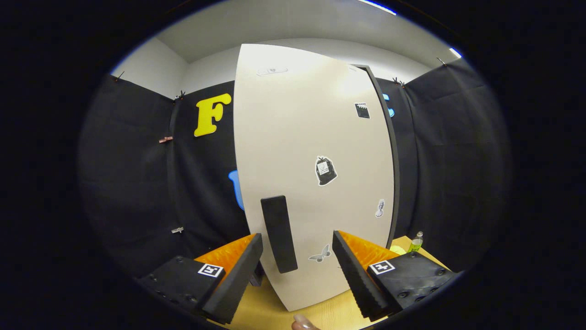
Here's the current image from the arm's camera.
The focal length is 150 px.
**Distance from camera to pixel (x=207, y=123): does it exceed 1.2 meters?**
No.

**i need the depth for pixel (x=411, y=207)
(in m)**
It's about 0.90 meters away.

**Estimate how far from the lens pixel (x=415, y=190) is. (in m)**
It's roughly 0.88 meters from the lens.

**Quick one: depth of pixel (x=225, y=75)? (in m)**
Roughly 0.85 meters from the viewpoint.

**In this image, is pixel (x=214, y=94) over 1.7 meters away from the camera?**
No.

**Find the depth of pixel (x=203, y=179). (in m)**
Pixel (x=203, y=179) sits about 0.82 meters away.

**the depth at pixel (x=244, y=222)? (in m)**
Close to 0.84 meters.

